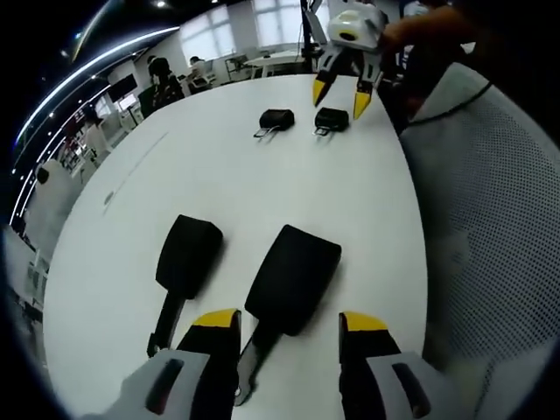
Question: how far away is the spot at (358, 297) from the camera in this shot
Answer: 5.4 inches

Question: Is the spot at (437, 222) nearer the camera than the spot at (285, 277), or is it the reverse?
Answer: The spot at (285, 277)

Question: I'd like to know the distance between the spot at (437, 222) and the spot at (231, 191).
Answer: 9.6 inches

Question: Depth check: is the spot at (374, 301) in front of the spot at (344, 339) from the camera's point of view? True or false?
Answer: False

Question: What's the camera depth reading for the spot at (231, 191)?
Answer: 8.6 inches

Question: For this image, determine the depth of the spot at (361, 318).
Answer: 3.4 inches

